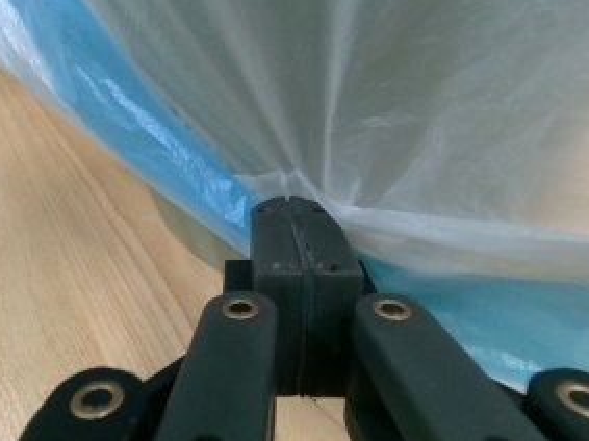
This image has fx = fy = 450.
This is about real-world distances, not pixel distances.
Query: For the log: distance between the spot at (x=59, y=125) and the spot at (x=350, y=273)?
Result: 0.192 m
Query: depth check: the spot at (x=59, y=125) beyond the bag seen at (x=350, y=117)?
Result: yes
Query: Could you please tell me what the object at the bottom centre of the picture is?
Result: It is a black gripper with its jaws closed.
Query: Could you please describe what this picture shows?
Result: A black robotic gripper is pinching the edge of a thin, translucent plastic bag with a blue band, above a light wooden surface.
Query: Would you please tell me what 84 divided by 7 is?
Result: 84 divided by 7 is 12.
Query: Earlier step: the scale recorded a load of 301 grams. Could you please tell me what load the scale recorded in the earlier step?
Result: The scale recorded a load of 301 grams.
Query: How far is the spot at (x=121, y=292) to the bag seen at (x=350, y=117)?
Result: 0.100 m
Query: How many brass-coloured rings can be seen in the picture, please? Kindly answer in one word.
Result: Four
